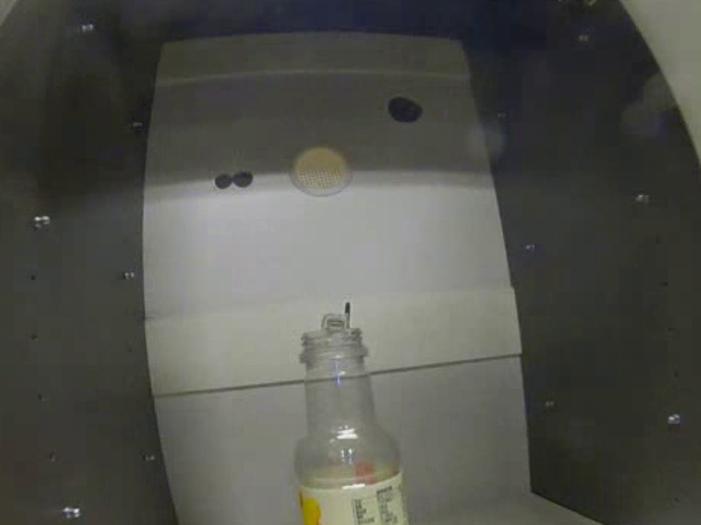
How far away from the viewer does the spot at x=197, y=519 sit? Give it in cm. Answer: 33.1 centimeters
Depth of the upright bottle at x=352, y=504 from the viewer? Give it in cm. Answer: 20.9 centimeters
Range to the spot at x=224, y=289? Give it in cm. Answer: 39.0 centimeters
